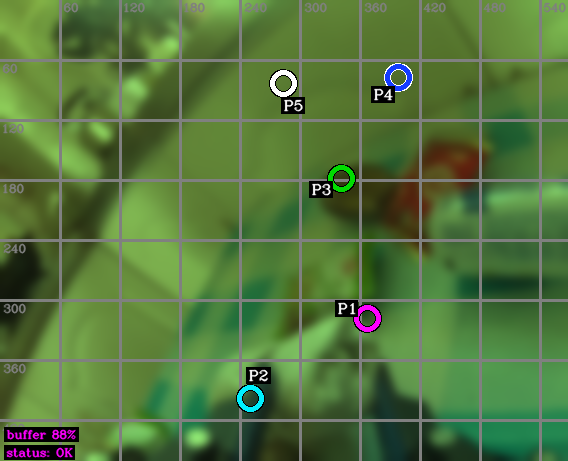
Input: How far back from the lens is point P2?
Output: Approx. 8.8 centimeters.
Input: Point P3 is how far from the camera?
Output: Approx. 28.1 centimeters.
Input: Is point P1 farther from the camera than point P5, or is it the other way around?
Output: Point P5.
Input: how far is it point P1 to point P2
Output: Approx. 11.3 centimeters.
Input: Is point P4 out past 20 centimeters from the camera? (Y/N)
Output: Y.
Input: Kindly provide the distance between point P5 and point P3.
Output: Approx. 14.0 centimeters.
